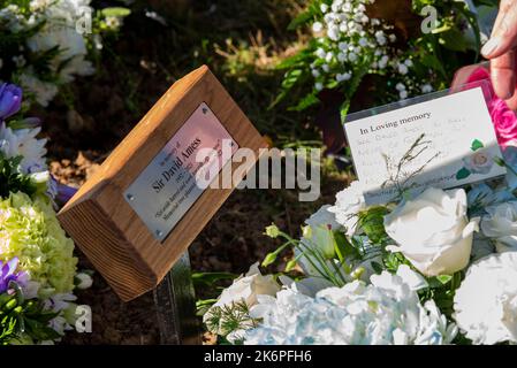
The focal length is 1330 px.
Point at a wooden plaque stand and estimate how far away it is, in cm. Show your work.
Pixel: (123, 166)
Edges: (100, 271), (215, 78)
Apparent size = √((215 - 100)² + (271 - 78)²) = 225 px
Physical size ≈ 16.5 cm
Depth = focal length · physical size / apparent size = 1330 · 16.5 / 225 = 97.5 cm
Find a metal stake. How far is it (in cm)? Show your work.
Pixel: (177, 306)
Edges: (179, 344), (183, 253)
Apparent size = √((183 - 179)² + (344 - 253)²) = 91 px
Physical size ≈ 7.3 cm
Depth = focal length · physical size / apparent size = 1330 · 7.3 / 91 = 106.7 cm
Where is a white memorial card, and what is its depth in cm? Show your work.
Pixel: (425, 146)
Edges: (354, 161), (494, 131)
Apparent size = √((494 - 354)² + (161 - 131)²) = 143 px
Physical size ≈ 11.2 cm
Depth = focal length · physical size / apparent size = 1330 · 11.2 / 143 = 104.2 cm
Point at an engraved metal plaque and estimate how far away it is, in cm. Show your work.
Pixel: (181, 171)
Edges: (143, 221), (219, 121)
Apparent size = √((219 - 143)² + (221 - 121)²) = 126 px
Physical size ≈ 9.5 cm
Depth = focal length · physical size / apparent size = 1330 · 9.5 / 126 = 100.3 cm
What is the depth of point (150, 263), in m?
0.97
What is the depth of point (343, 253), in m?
1.03
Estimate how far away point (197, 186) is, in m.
1.02
